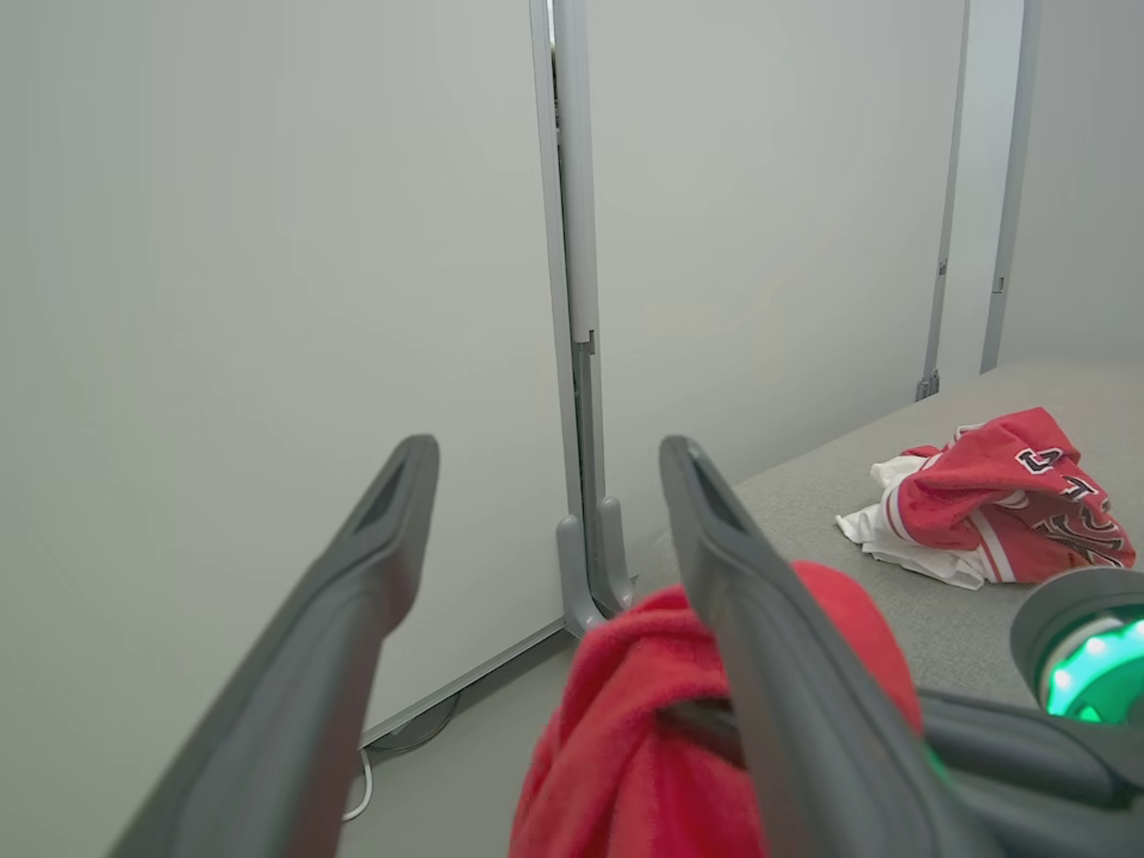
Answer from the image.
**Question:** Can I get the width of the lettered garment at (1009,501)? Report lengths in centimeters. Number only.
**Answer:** 12.0

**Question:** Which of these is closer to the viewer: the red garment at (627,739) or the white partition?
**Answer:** red garment

